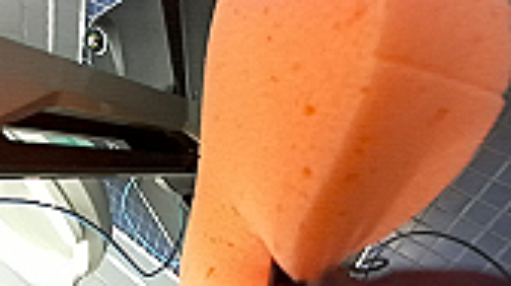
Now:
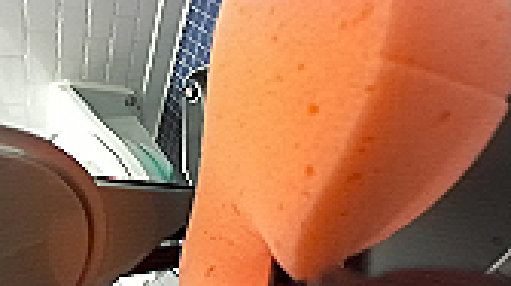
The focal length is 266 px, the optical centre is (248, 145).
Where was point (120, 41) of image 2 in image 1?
[0, 4]
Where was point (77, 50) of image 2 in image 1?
out of view
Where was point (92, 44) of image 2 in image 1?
out of view
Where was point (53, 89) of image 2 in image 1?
out of view
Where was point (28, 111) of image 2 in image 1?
out of view
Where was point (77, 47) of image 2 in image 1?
out of view
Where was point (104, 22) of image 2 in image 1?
out of view
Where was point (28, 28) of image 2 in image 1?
out of view
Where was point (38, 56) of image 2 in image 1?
out of view
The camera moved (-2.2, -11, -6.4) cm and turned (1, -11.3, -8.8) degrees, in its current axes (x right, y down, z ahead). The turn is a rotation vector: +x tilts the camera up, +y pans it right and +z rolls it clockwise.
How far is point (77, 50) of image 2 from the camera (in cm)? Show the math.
Same point in image 1: out of view, so can't triangulate
Estimated depth ≈ 86.1 cm
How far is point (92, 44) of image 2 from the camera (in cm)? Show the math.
Same point in image 1: out of view, so can't triangulate
Estimated depth ≈ 88.1 cm
